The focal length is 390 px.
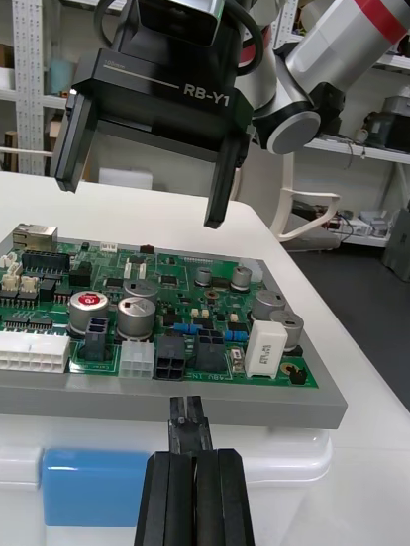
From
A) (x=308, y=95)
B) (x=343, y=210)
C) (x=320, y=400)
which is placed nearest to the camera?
(x=320, y=400)

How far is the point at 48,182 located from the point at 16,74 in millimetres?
1936

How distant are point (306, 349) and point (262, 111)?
365 millimetres

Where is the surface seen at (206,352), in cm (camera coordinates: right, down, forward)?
(0.1, 3.6, 17.3)

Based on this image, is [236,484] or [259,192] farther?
[259,192]

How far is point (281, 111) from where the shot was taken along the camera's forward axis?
0.472 meters

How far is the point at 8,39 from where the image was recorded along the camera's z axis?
2615 millimetres

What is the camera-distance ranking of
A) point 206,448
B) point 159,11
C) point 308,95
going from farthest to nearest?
point 308,95
point 159,11
point 206,448

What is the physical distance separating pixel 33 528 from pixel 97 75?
0.881ft

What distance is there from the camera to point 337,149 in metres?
2.967

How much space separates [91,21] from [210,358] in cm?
317.4

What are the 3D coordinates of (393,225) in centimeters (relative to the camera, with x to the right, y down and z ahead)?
(159.4, -40.5, 328.6)

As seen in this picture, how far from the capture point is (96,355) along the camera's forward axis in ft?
0.558

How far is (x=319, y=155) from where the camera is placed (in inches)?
130.03

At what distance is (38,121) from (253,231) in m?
2.258

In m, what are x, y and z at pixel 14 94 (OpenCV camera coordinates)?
(-1.219, -1.143, 2.509)

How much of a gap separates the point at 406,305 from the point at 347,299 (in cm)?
43.7

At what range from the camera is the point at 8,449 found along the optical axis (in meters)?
0.178

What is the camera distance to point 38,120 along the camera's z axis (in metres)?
2.588

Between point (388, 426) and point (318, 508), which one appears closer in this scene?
point (318, 508)

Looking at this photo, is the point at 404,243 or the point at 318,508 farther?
the point at 404,243

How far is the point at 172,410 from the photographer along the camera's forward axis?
12.3 cm

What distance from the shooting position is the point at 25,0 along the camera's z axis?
2.317 m
